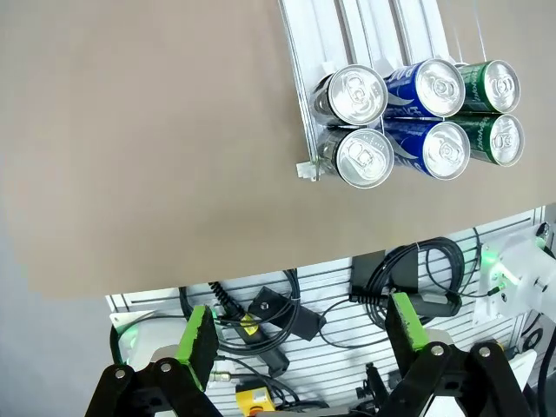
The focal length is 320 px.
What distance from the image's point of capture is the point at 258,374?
59.1 cm

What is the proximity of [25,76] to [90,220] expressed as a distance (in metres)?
0.248

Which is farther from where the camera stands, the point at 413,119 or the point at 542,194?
the point at 542,194

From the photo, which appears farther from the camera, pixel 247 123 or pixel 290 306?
pixel 290 306

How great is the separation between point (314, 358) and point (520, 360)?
0.634m

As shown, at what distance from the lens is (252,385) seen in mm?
637

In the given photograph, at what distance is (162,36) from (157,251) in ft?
0.933

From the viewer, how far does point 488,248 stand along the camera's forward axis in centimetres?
59.5

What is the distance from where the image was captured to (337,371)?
0.670m

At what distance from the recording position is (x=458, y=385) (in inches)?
3.21

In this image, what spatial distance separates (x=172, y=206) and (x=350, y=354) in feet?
1.704

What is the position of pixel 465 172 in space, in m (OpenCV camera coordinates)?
(0.273, -0.059, 0.399)

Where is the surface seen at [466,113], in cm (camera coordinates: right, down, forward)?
(20.7, -10.9, 29.0)

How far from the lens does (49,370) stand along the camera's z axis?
63.68 inches

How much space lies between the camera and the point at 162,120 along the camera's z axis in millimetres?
362

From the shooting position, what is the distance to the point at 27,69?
0.323 meters

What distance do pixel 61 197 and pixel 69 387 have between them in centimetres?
217.9

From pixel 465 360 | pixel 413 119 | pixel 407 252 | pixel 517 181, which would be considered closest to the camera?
pixel 465 360

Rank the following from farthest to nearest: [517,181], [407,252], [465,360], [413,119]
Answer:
[407,252], [517,181], [413,119], [465,360]

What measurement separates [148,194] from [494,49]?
54.2 centimetres

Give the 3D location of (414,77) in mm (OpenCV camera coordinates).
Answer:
(115, -113, 229)

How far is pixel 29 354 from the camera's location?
1.570 meters
